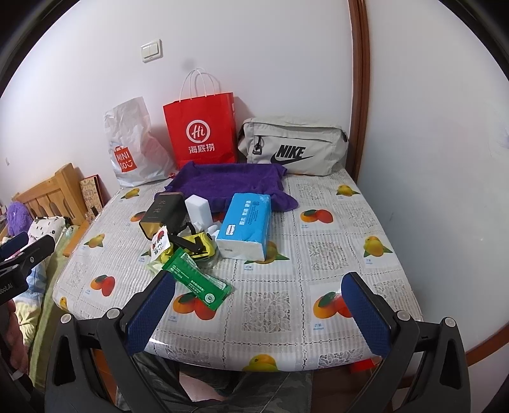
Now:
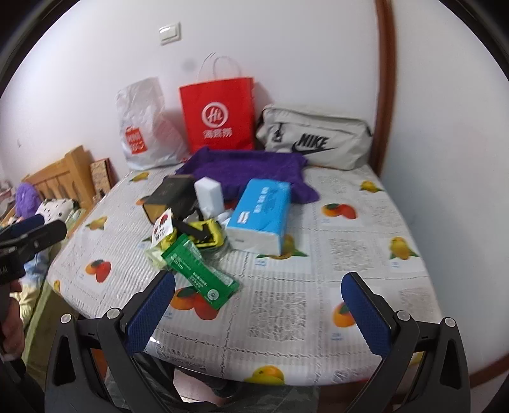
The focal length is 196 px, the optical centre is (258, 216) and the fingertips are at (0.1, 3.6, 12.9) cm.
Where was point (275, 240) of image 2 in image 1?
[259, 247]
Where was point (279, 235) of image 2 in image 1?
[262, 243]
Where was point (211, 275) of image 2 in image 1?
[206, 281]
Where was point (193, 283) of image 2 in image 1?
[192, 289]
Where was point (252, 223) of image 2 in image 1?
[239, 234]
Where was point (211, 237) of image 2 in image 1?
[204, 248]
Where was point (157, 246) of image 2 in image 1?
[157, 260]
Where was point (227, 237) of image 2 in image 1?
[218, 247]
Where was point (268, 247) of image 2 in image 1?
[254, 253]
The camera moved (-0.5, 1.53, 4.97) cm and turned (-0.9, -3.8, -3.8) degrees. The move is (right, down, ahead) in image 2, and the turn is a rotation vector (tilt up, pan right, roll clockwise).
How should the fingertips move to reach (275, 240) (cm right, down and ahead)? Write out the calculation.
Match in image 1: (259, 247)
Lens distortion: small
Corrected for the turn = (259, 247) rotated by (0.9, 3.8, 3.8) degrees = (270, 244)
Shift in x = 270 - 275 = -5 px, too small to triangulate
Depth by eye ≈ 30.5 cm
Right of the camera = (x - centre x) · depth / focal length = (275 - 258) · 30.5 / 196 = 2.6 cm
Down from the camera = (y - centre y) · depth / focal length = (240 - 216) · 30.5 / 196 = 3.7 cm
From the fingertips = (right, down, depth) - fingertips = (2.6, 3.7, 30.5) - (0.1, 3.6, 12.9) = (2.5, 0.1, 17.6) cm
Would closing now pinch that exact spot? no
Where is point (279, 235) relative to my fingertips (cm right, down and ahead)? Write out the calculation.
Match in image 1: (262, 243)
Lens distortion: small
Corrected for the turn = (262, 243) rotated by (0.9, 3.8, 3.8) degrees = (273, 241)
Shift in x = 273 - 279 = -6 px, too small to triangulate
Depth by eye ≈ 30.1 cm
Right of the camera = (x - centre x) · depth / focal length = (279 - 258) · 30.1 / 196 = 3.2 cm
Down from the camera = (y - centre y) · depth / focal length = (235 - 216) · 30.1 / 196 = 2.9 cm
From the fingertips = (right, down, depth) - fingertips = (3.2, 2.9, 30.1) - (0.1, 3.6, 12.9) = (3.1, -0.7, 17.2) cm
Would closing now pinch that exact spot? no
